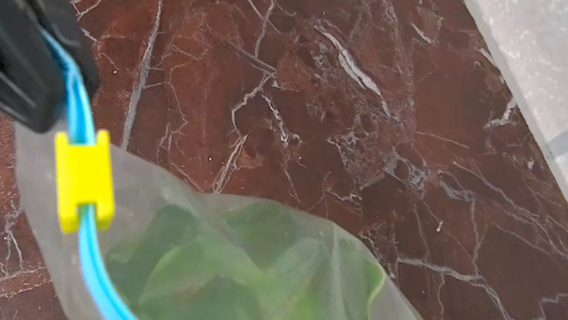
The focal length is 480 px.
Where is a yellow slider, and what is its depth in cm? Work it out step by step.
Position in the image: (84, 180)
Edge pixels: (57, 183), (112, 179)
Apparent size = √((112 − 57)² + (183 − 179)²) = 55 px
True size ≈ 1.0 cm
Distance = focal length × true size ÷ apparent size = 480 × 1.0 ÷ 55 = 8.7 cm
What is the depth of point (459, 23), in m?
0.576
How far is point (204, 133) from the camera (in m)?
0.435
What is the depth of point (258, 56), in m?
0.487
